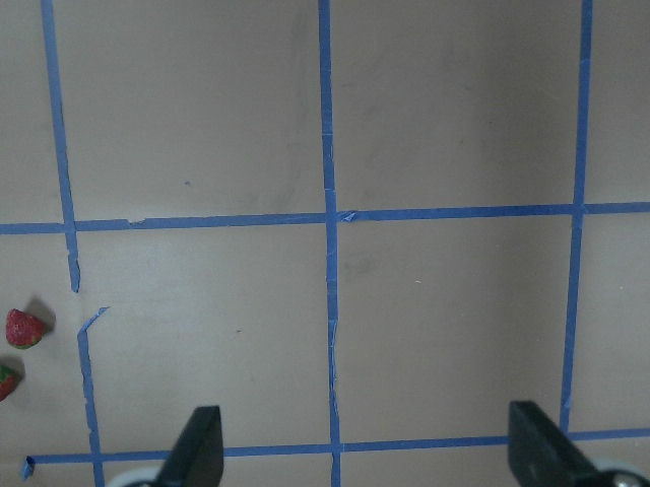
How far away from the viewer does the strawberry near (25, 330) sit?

16.7 inches

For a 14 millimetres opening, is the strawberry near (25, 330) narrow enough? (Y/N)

N

